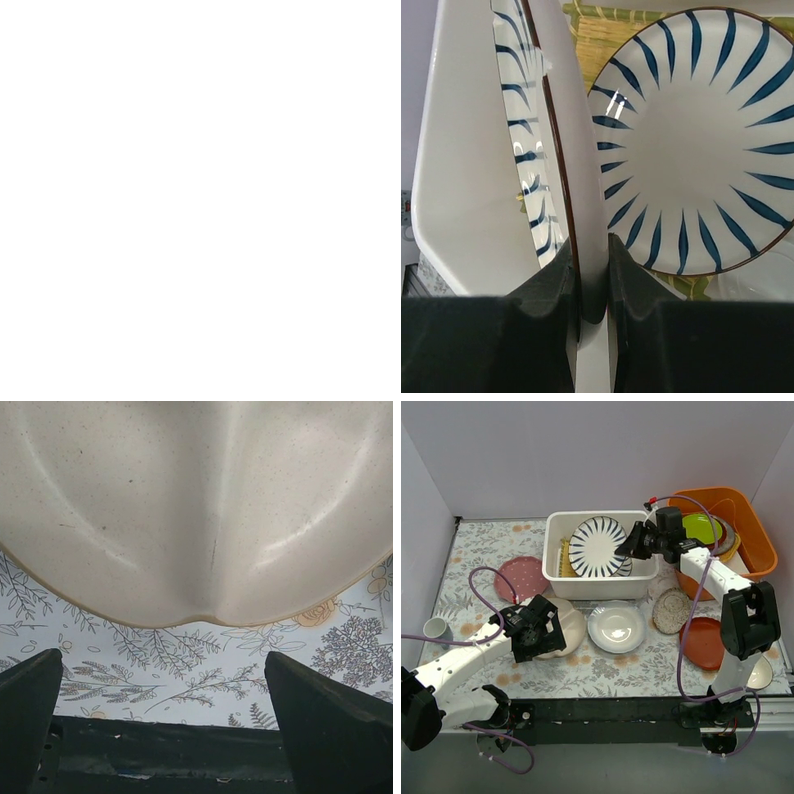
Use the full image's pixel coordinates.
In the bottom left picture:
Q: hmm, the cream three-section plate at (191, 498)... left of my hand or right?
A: right
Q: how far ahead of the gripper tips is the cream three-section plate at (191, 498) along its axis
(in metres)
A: 0.053
